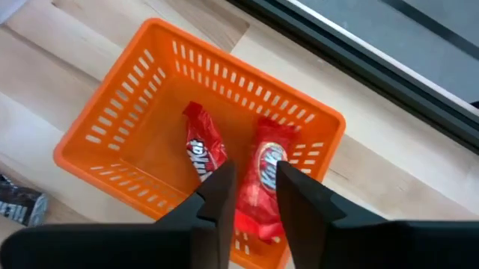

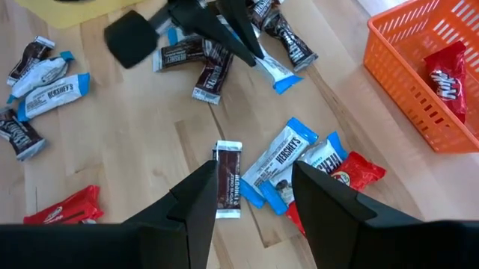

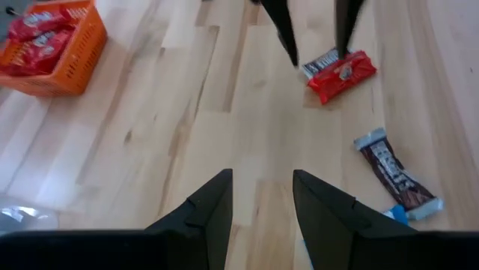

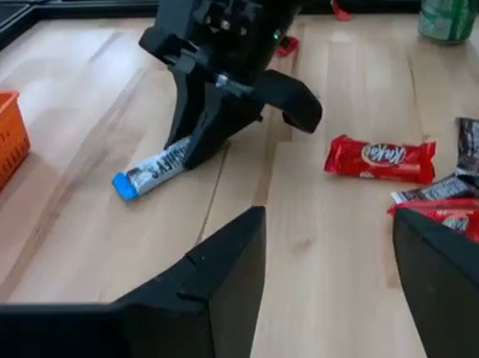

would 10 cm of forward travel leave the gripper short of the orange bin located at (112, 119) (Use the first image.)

nope

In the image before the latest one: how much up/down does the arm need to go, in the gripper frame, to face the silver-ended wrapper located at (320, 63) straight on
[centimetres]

It's 3.9 cm up.

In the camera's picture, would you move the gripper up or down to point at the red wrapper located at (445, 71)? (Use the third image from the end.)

Up, in the image.

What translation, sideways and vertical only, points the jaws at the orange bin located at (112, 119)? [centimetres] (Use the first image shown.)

I'd say 10.0 cm left and 0.5 cm up.

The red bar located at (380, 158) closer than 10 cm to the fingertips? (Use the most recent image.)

nope

